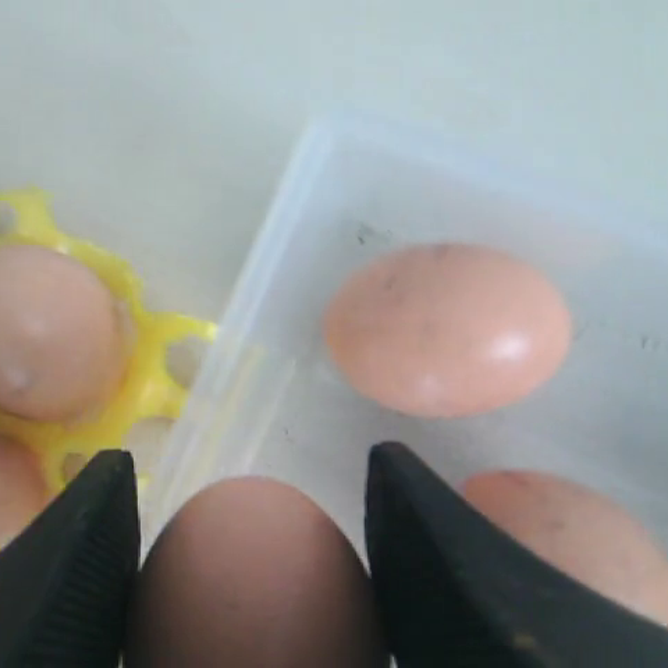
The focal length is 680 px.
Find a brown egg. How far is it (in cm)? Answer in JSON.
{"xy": [443, 330], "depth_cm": 16.2}
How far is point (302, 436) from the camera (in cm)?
20.9
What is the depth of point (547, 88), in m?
0.205
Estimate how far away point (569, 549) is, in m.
0.147
